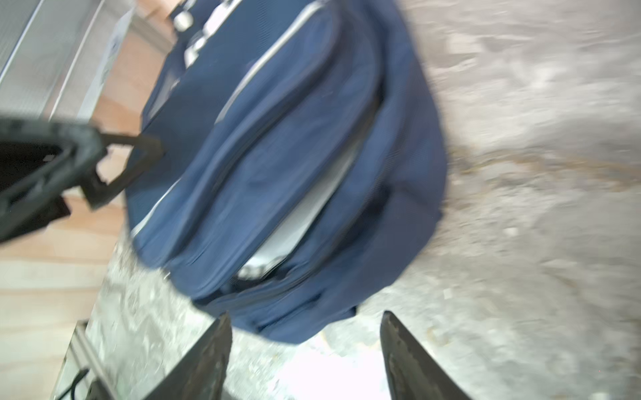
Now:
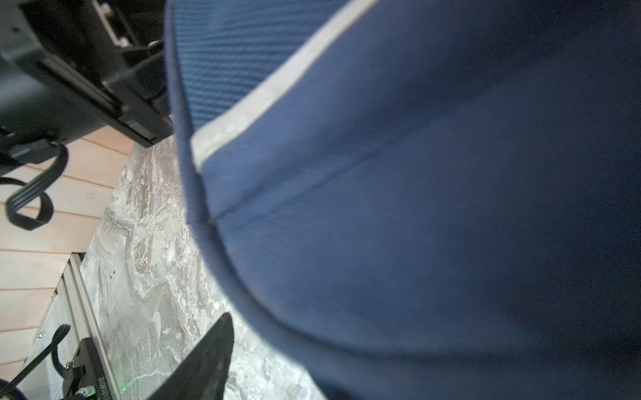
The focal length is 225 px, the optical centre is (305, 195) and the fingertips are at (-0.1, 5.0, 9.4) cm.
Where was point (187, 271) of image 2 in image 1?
[162, 302]
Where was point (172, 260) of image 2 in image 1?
[153, 298]
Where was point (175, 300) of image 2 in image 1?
[156, 324]
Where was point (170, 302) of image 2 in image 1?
[153, 326]
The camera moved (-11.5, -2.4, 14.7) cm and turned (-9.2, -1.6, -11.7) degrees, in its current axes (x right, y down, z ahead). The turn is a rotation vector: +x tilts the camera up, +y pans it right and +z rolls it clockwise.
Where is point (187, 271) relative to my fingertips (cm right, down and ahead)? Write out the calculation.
Same point in image 1: (162, 302)
Lens distortion: small, but non-square pixels can throw off triangulation
Estimated depth: about 24.0 cm
Right of the camera: about -12.6 cm
Down from the camera: about 7.6 cm
From the fingertips = (right, down, depth) - fingertips = (-12.6, 7.6, 24.0) - (-0.1, 5.0, 9.4) = (-12.5, 2.6, 14.6) cm
Between the fingers? no
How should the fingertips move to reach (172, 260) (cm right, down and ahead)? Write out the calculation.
Same point in image 1: (153, 298)
Lens distortion: small, but non-square pixels can throw off triangulation
Estimated depth: about 26.0 cm
Right of the camera: about -15.4 cm
Down from the camera: about 7.0 cm
From the fingertips = (right, down, depth) - fingertips = (-15.4, 7.0, 26.0) - (-0.1, 5.0, 9.4) = (-15.3, 2.0, 16.6) cm
Between the fingers? no
